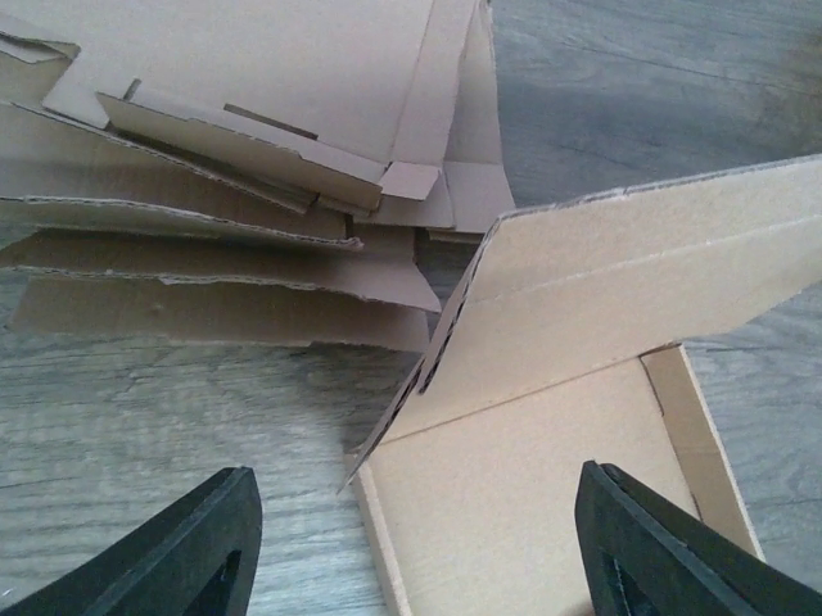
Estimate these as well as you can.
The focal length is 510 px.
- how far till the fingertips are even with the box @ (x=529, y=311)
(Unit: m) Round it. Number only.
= 0.05
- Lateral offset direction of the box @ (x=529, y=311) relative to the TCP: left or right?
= right
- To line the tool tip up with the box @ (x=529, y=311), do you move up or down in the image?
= up
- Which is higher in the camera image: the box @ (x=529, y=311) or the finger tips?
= the box @ (x=529, y=311)
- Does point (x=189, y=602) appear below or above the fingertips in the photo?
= below
